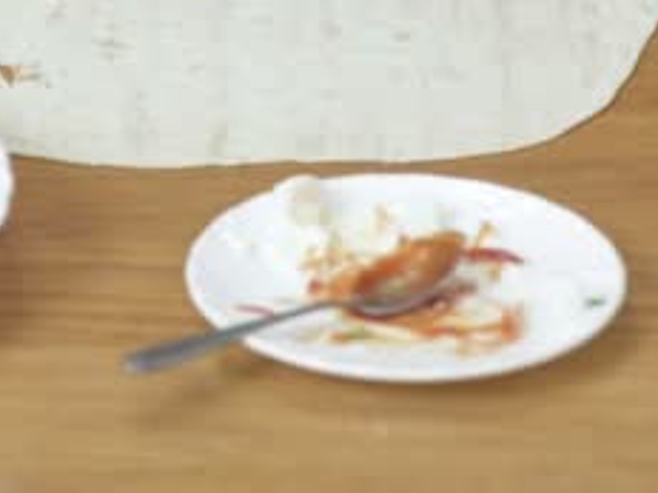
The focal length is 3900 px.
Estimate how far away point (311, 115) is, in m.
1.583
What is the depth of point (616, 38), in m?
1.660
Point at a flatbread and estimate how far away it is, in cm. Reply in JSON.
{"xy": [146, 12], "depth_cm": 169.0}
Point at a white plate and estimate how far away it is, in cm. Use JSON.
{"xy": [517, 220], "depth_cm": 144.6}
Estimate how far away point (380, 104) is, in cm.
159.5
